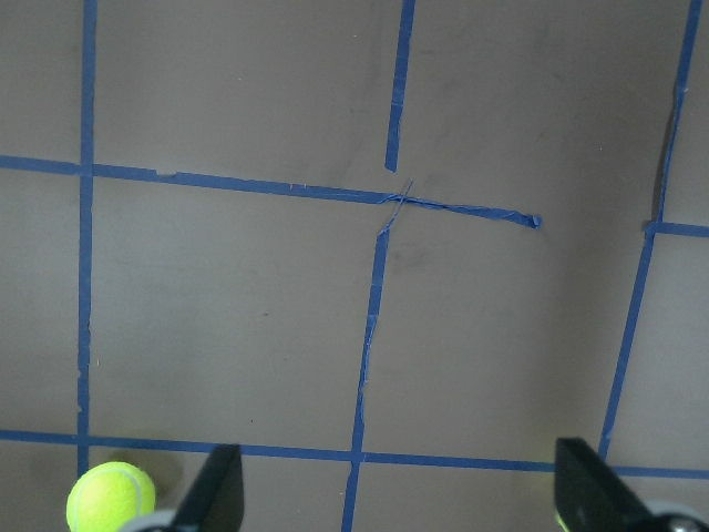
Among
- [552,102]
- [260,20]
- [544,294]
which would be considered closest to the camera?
[260,20]

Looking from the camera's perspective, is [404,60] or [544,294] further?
[544,294]

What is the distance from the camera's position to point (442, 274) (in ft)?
1.46

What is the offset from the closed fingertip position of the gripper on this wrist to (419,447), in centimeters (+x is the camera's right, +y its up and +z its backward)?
(4.6, -10.8, -31.5)

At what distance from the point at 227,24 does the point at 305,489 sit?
1.323ft

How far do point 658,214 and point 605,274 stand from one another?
69 mm

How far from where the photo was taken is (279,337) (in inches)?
17.58

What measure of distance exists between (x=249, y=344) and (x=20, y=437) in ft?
0.71

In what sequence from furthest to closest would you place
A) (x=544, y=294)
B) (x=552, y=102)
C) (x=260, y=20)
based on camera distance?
(x=544, y=294)
(x=552, y=102)
(x=260, y=20)

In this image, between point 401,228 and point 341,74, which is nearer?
point 341,74

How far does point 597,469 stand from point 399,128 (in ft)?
1.11

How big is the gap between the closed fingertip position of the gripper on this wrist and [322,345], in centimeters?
29.3

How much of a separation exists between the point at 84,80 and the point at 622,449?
0.57 m

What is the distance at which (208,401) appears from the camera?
453 mm

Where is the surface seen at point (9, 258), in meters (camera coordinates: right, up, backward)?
(-0.283, 0.007, -0.418)

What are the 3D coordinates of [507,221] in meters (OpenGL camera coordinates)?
(0.130, 0.040, -0.441)

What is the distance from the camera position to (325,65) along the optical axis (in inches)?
16.04

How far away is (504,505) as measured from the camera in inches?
19.41

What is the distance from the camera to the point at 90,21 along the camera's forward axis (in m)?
0.39

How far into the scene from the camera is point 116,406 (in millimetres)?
448

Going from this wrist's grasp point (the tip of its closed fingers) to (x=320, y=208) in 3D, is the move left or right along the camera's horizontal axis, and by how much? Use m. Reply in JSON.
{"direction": "left", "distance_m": 0.041}

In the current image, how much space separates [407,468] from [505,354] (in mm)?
140

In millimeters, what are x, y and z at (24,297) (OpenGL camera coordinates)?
(-274, -25, -425)

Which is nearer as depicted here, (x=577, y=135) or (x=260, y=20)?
(x=260, y=20)

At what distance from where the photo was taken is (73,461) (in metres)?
0.45

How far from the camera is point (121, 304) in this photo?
43.2 cm

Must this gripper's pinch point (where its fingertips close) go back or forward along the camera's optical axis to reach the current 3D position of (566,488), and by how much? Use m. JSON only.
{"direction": "back", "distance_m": 0.022}
